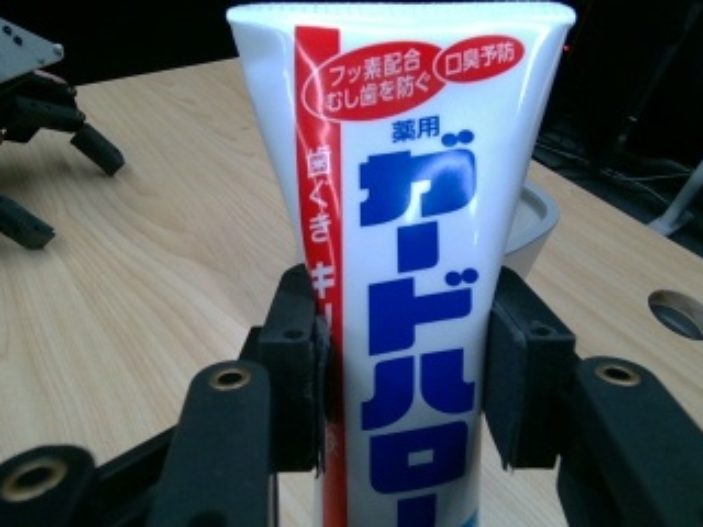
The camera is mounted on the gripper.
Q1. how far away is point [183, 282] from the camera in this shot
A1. Somewhere near 0.324 meters.

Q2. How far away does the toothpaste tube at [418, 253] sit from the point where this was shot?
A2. About 0.079 meters from the camera.

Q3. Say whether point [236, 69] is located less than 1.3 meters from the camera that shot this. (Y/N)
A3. Y

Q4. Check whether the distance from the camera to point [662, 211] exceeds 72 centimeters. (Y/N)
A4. Y

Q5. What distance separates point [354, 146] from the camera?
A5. It's roughly 0.073 meters from the lens.

